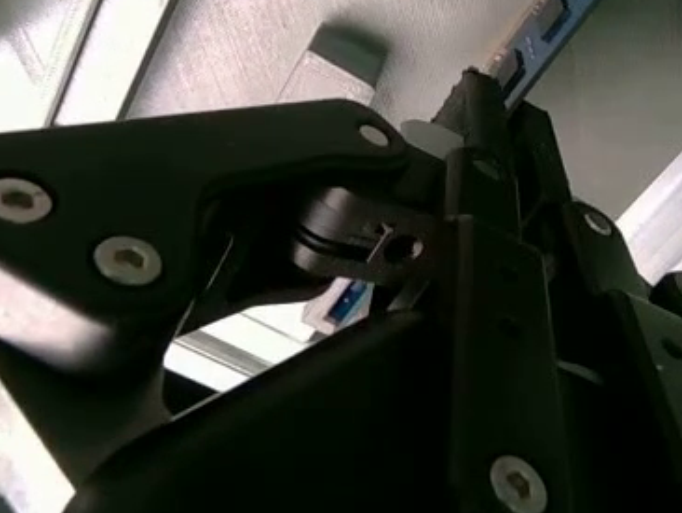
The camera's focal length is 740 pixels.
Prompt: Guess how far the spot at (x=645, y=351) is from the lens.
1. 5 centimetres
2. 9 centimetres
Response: 2.

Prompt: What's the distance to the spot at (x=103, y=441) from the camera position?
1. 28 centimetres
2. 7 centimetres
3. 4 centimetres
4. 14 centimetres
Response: 2.

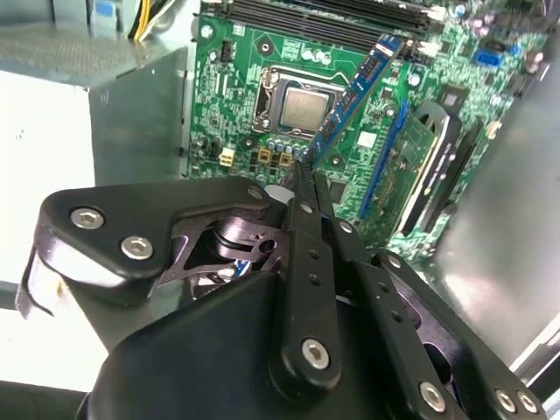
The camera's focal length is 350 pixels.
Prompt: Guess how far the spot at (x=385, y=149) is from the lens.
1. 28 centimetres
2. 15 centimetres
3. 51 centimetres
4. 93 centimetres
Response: 1.

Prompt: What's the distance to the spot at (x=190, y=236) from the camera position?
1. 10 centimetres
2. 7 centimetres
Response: 1.

